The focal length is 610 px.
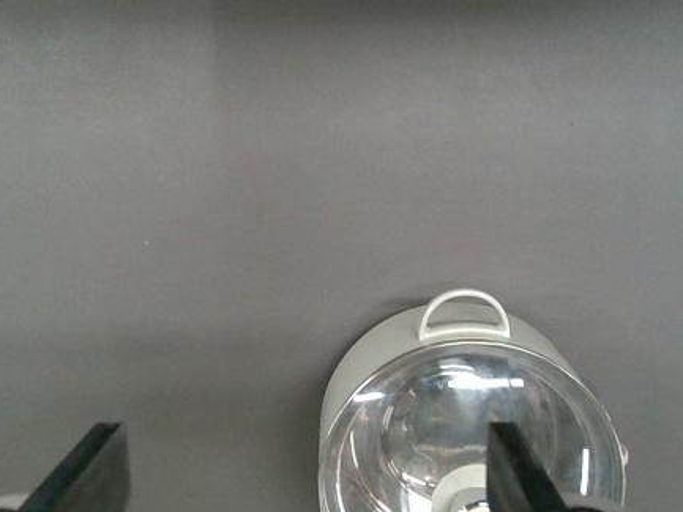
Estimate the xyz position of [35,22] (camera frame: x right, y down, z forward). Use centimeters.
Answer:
(-29.2, -22.3, 56.6)

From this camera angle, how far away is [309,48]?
56.7cm

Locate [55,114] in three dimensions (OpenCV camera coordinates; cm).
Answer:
(-27.6, -13.7, 57.8)

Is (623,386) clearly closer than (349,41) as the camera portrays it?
No

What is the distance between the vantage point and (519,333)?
0.522 metres

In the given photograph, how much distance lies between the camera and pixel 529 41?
1.853ft

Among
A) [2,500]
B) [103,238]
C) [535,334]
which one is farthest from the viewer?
[2,500]

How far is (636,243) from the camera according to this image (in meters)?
0.591

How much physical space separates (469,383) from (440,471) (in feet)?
0.312

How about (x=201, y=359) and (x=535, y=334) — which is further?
(x=201, y=359)

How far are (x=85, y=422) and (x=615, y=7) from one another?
0.659 m

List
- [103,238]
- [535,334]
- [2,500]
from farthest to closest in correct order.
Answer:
1. [2,500]
2. [103,238]
3. [535,334]

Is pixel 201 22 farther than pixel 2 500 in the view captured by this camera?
No

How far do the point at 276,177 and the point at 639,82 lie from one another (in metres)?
0.355

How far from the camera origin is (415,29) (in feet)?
1.850

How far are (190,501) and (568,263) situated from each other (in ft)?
1.482

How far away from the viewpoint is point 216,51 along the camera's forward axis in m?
0.569

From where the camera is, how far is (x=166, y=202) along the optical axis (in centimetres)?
59.0

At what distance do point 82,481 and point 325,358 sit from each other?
0.489 meters

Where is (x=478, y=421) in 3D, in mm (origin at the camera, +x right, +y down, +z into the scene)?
(132, 159, 594)

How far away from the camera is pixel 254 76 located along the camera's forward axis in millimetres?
572

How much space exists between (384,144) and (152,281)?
0.865 ft

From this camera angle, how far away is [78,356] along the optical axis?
2.016ft
